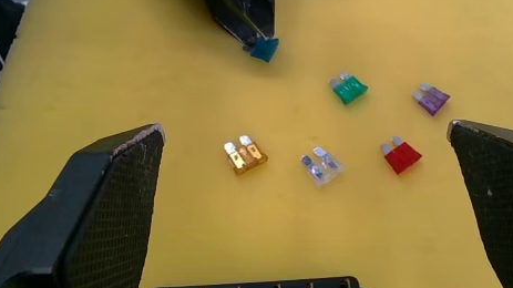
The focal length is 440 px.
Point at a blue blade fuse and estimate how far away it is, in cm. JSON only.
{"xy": [430, 98], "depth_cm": 26.9}
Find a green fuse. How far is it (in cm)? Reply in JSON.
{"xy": [349, 89], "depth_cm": 26.1}
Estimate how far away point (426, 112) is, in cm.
27.4
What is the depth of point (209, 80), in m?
0.26
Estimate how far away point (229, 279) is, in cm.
20.1
